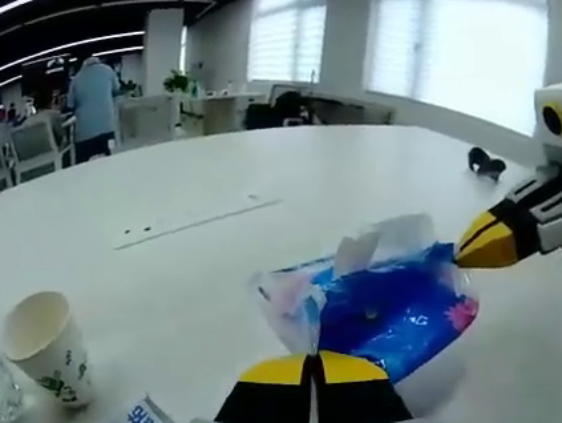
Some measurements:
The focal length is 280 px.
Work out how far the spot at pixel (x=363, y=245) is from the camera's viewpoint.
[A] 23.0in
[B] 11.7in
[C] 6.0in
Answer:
C
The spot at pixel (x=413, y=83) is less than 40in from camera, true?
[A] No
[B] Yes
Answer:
A
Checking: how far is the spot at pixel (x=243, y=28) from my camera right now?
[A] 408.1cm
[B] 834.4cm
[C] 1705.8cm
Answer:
A
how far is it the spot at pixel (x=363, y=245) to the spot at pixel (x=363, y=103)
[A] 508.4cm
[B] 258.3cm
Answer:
B
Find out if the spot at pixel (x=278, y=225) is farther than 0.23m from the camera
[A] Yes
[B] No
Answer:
A
